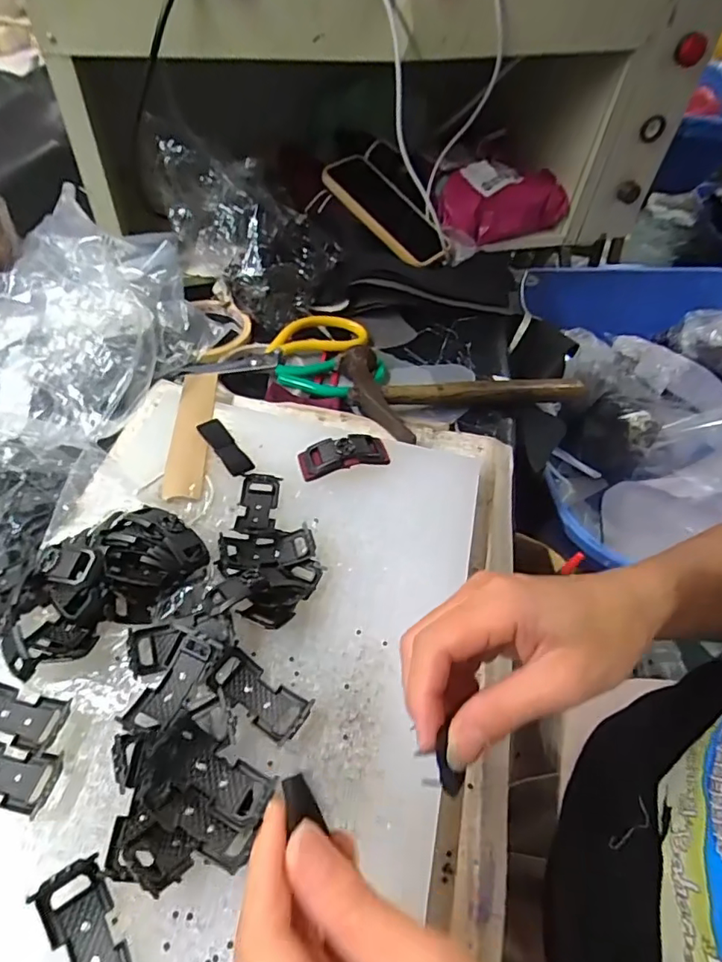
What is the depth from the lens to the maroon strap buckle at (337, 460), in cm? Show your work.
Opposite edges: (298, 464), (384, 446)
True size across the line of sight ≈ 6.5 cm
Size in pixels = √((384 - 298)² + (464 - 446)²) = 88 px
Focal length ≈ 540 px
Depth = focal length × true size / size in pixels = 540 × 6.5 / 88 = 39.9 cm
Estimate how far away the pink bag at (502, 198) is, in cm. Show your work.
Opposite edges: (438, 217), (562, 186)
True size across the line of sight ≈ 16.1 cm
Size in pixels = √((562 - 438)² + (217 - 186)²) = 128 px
Depth = focal length × true size / size in pixels = 540 × 16.1 / 128 = 67.9 cm
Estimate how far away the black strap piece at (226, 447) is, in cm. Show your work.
Opposite edges: (205, 422), (246, 475)
True size across the line of sight ≈ 5.0 cm
Size in pixels = √((246 - 205)² + (475 - 422)²) = 67 px
Depth = focal length × true size / size in pixels = 540 × 5.0 / 67 = 40.3 cm
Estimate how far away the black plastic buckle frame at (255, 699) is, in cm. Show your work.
Opposite edges: (216, 664), (301, 727)
True size across the line of sight ≈ 5.7 cm
Size in pixels = √((301 - 216)² + (727 - 664)²) = 106 px
Depth = focal length × true size / size in pixels = 540 × 5.7 / 106 = 29.0 cm
